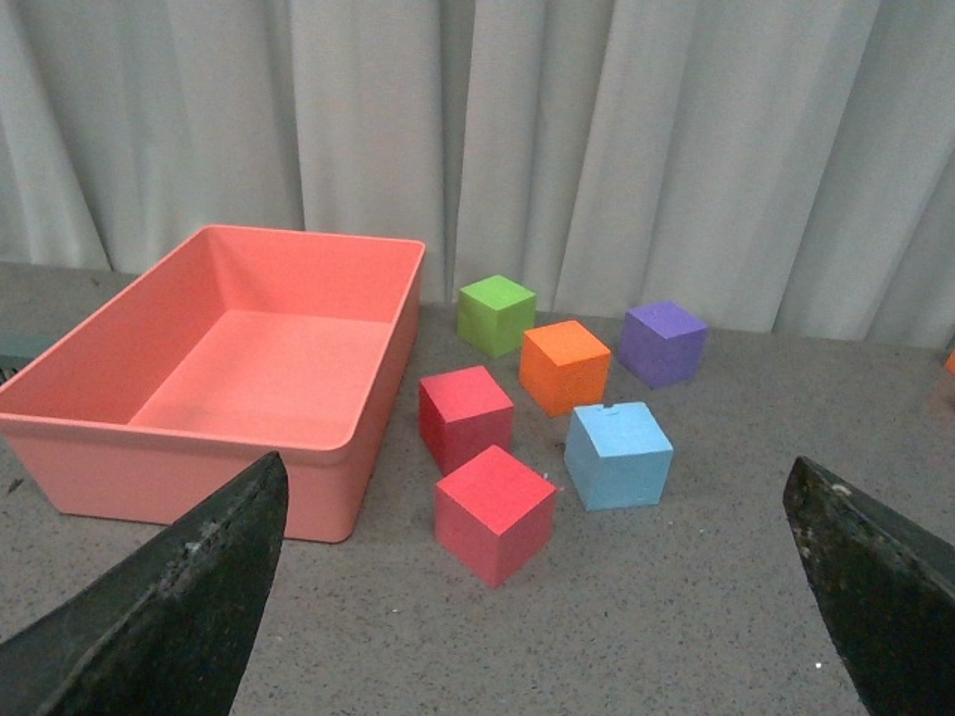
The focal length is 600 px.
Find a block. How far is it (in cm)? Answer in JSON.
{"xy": [496, 506], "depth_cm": 39.0}
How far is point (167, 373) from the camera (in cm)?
57.8
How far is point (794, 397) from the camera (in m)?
0.614
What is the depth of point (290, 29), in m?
0.614
